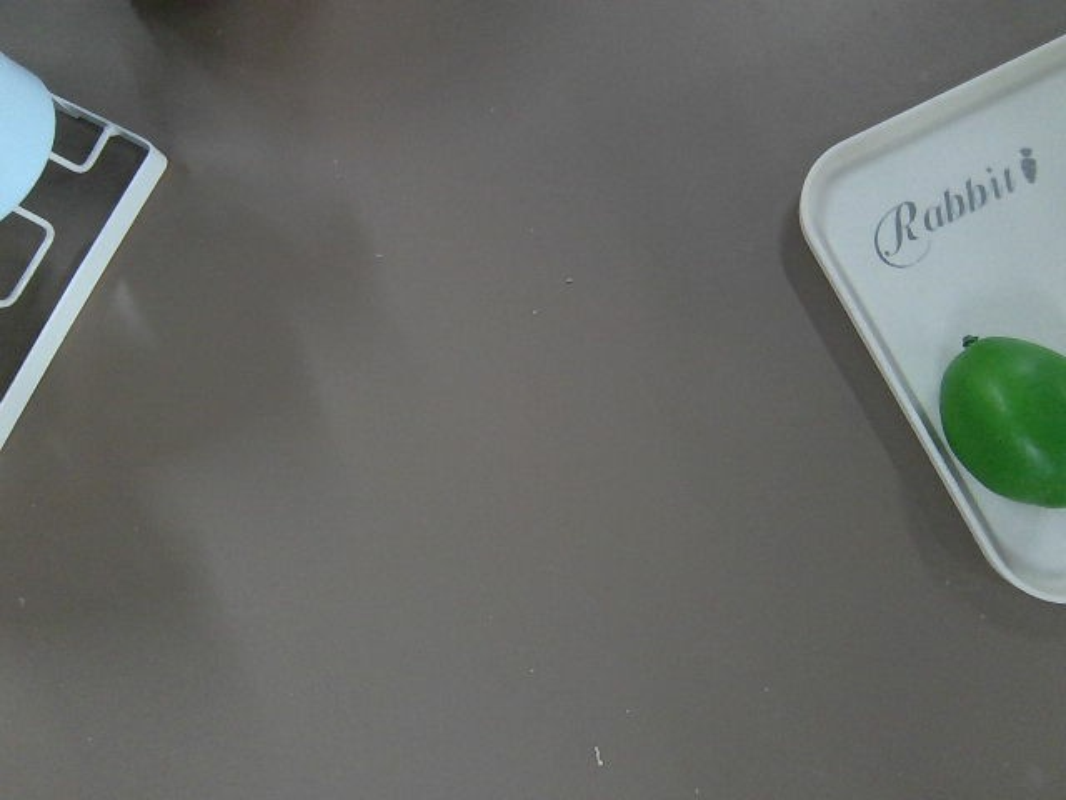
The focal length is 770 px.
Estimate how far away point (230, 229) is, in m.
0.368
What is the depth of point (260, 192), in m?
0.370
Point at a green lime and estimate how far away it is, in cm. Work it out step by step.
Location: (1008, 419)
Endpoints: (1002, 337), (1002, 495)
Apparent size = 495 − 337 = 158 px
True size ≈ 6.3 cm
Depth = focal length × true size / apparent size = 770 × 6.3 / 158 = 30.7 cm
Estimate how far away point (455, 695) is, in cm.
33.2
